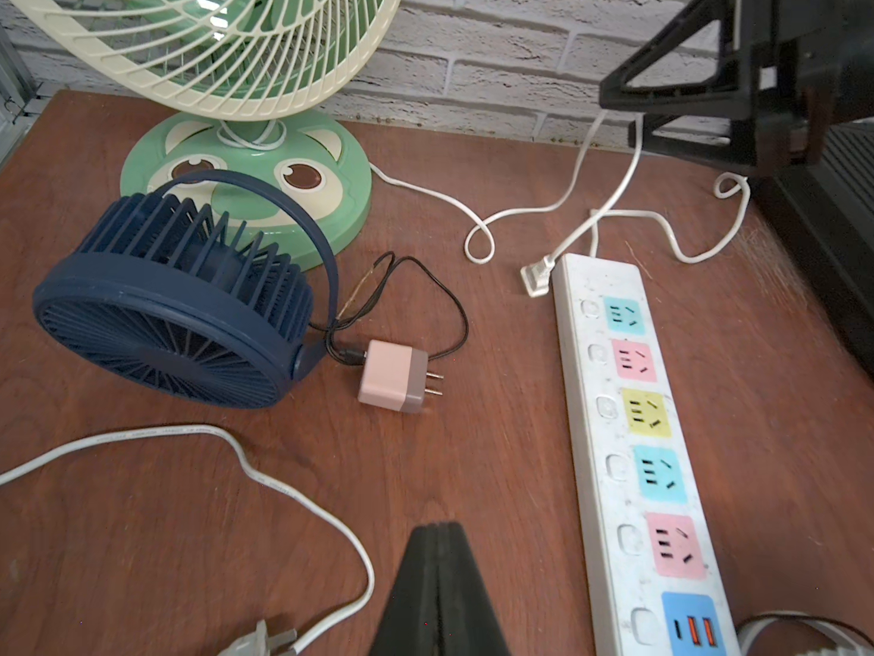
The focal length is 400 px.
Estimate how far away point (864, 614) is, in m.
0.28
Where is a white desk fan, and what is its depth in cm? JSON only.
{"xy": [232, 29], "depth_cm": 23.5}
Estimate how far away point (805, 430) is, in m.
0.35
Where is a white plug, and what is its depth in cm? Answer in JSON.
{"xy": [538, 272], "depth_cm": 36.9}
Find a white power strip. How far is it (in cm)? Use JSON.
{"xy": [660, 609], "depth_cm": 23.1}
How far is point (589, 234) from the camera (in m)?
0.43
